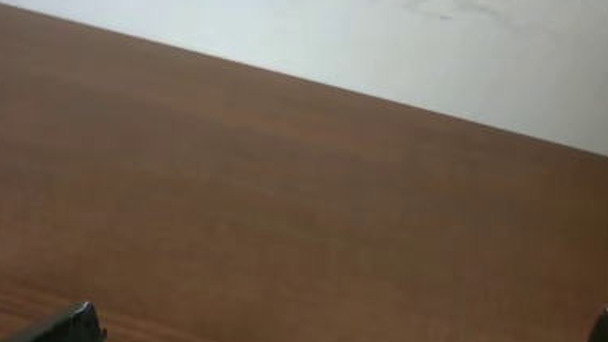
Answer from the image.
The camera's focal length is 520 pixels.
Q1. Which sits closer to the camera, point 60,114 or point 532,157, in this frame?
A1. Out of point 60,114 and point 532,157, closest to the camera is point 60,114.

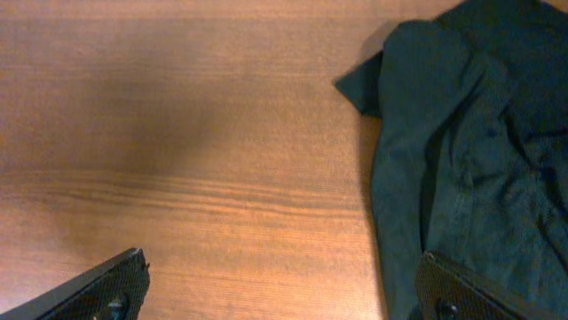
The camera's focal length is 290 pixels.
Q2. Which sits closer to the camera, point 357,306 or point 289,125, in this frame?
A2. Out of point 357,306 and point 289,125, closest to the camera is point 357,306.

